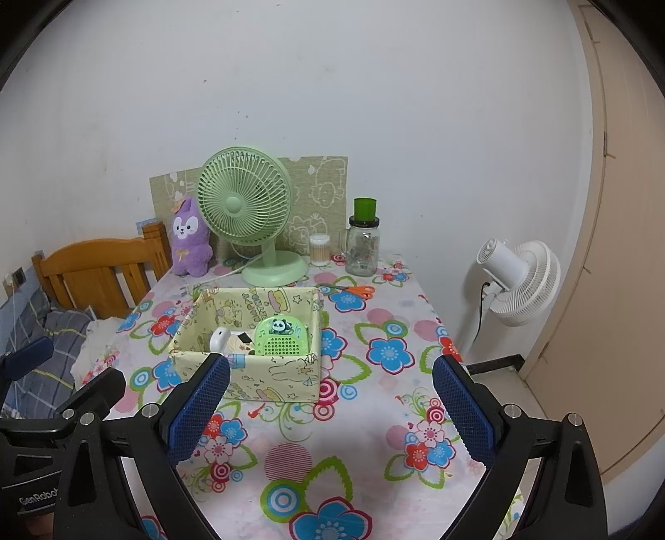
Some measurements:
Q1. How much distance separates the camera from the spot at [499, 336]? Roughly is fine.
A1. 1042 mm

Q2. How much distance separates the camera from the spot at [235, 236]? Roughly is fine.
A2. 504 mm

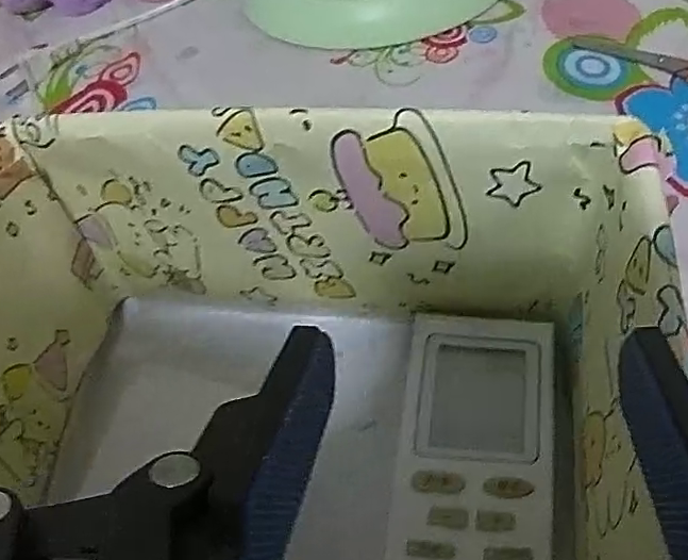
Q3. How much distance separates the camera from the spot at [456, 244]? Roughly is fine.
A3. 182 mm

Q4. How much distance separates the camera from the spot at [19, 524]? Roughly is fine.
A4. 73 mm

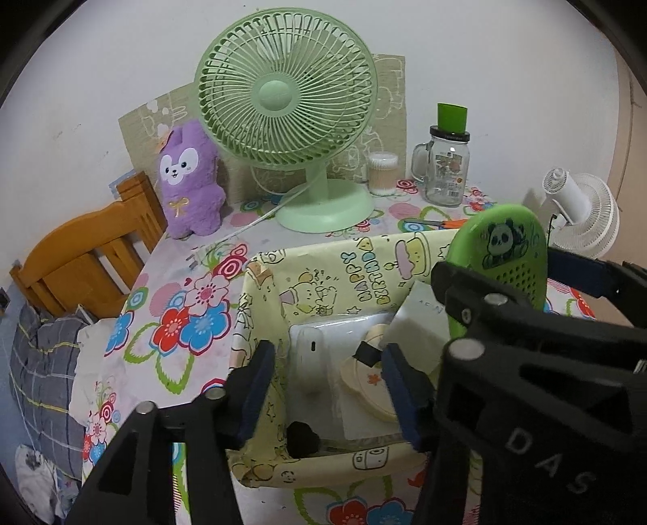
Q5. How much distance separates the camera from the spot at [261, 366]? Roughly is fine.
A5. 90 mm

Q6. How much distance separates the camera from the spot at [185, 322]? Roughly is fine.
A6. 272 mm

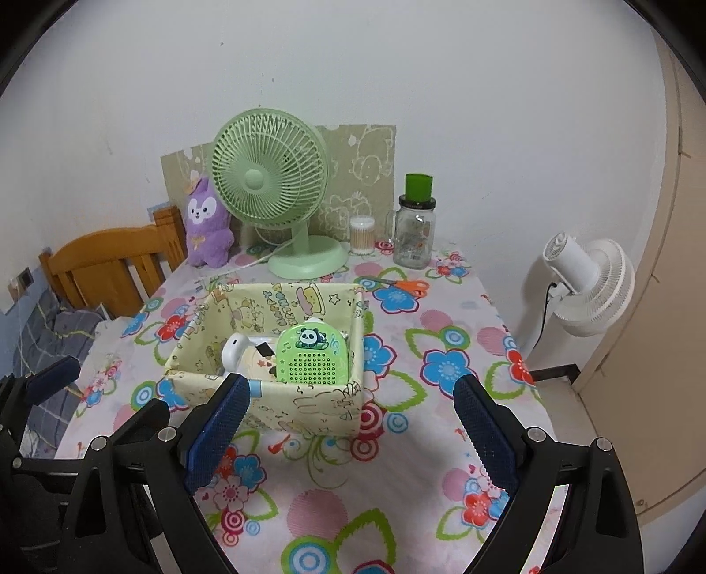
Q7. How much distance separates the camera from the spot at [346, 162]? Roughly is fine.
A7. 549 mm

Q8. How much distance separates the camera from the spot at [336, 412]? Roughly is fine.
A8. 227 mm

